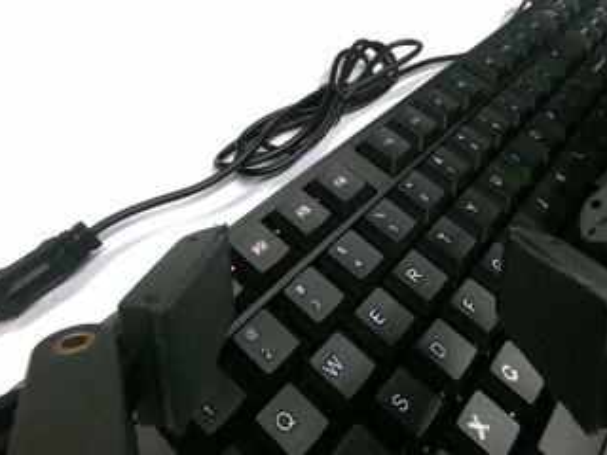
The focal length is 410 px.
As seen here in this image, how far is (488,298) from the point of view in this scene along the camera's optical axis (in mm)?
124

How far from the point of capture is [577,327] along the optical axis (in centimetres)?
6.6

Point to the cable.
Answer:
(308,114)

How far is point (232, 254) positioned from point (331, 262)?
0.030 metres

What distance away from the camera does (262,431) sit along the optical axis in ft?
0.327

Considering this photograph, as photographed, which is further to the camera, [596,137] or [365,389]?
[596,137]

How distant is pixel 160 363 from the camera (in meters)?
0.066

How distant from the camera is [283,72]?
21.3 centimetres

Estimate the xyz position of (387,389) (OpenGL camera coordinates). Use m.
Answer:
(0.022, -0.043, -0.107)

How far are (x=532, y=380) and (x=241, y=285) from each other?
87 mm

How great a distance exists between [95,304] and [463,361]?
11.5 cm

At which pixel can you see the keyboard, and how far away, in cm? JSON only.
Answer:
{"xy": [422, 207], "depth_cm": 14.2}

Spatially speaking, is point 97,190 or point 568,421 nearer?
point 568,421

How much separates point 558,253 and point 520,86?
146 millimetres

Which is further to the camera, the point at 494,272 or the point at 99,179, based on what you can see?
the point at 99,179

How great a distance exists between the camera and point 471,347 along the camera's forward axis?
11.5cm

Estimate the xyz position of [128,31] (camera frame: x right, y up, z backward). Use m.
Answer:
(-0.092, 0.104, -0.223)

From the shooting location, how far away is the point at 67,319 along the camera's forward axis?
5.22 inches

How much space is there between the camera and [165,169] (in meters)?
0.171
